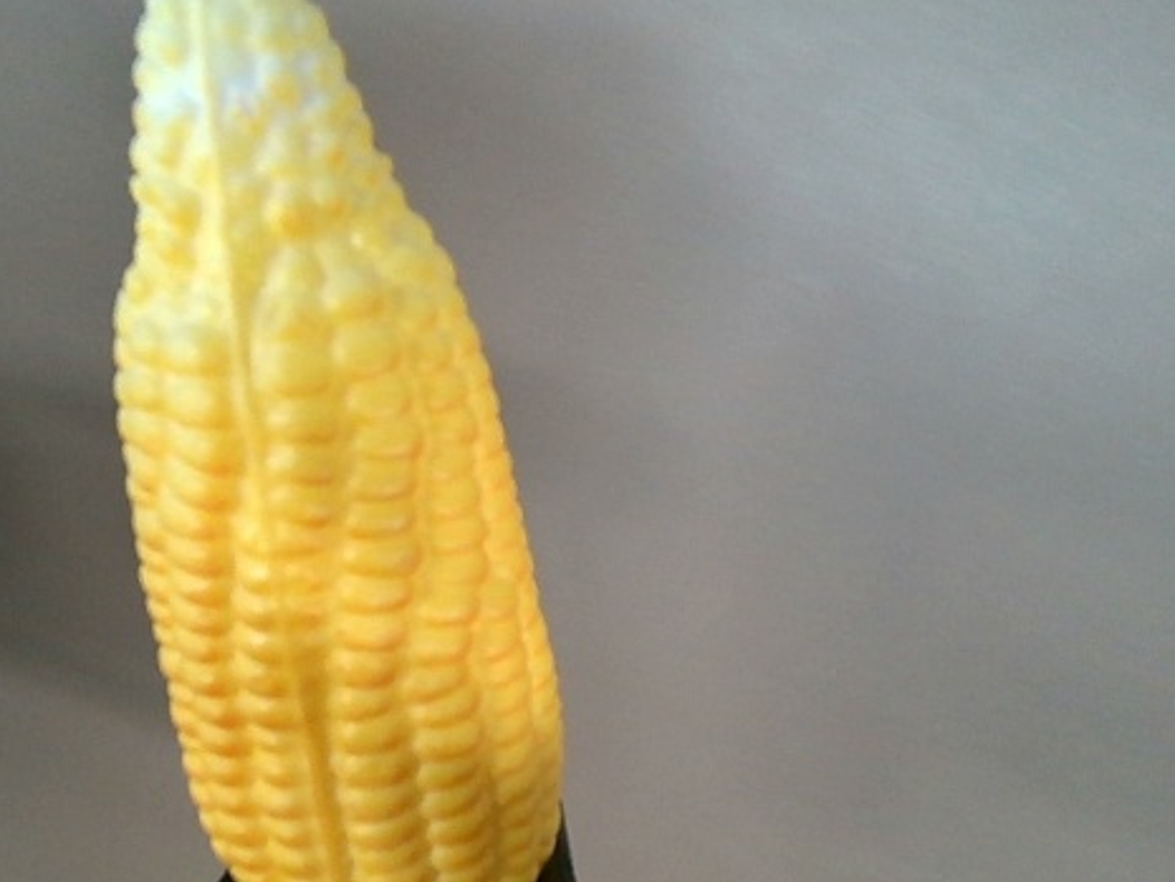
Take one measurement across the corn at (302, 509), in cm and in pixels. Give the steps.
Real size ~ 4.5 cm
Endpoints: (136, 545), (509, 465)
Size in the image = sqrt((509 - 136)**2 + (545 - 465)**2) = 381 px
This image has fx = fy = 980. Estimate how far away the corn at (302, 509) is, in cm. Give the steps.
Distance = focal length * real size / size in the image = 980 * 4.5 / 381 = 11.6 cm
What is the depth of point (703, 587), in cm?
30.8
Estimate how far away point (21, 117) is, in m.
0.28
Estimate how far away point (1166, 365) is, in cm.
26.5
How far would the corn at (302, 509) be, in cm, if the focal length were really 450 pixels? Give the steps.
Distance = focal length * real size / size in the image = 450 * 4.5 / 381 = 5.3 cm
